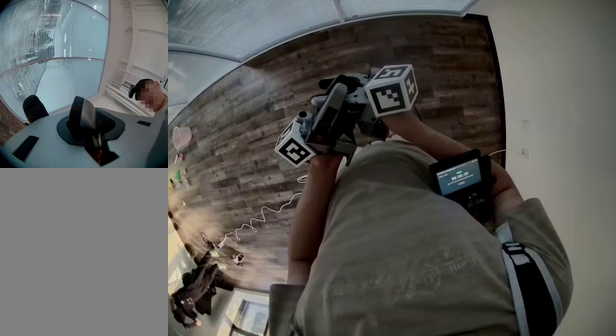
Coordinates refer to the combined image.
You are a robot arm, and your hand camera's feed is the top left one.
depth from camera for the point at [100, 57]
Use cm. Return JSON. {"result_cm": 107.7}
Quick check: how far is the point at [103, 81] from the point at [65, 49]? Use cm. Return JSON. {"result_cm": 139.7}
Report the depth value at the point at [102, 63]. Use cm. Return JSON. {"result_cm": 120.7}
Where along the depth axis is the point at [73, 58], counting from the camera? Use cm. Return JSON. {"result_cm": 78.6}
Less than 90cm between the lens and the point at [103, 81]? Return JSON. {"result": false}
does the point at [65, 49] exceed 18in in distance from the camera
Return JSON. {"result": true}
